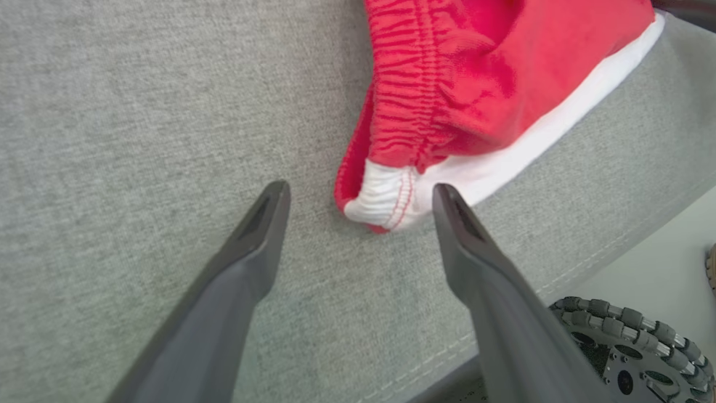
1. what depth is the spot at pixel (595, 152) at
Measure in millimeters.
179 mm.
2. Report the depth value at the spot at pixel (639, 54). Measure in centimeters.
19.8 cm.
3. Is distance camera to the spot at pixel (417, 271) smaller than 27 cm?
Yes.
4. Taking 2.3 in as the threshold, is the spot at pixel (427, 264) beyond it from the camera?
Yes.
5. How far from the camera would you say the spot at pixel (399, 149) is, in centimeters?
9.5 cm.
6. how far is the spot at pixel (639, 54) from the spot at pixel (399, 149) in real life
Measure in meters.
0.198 m.
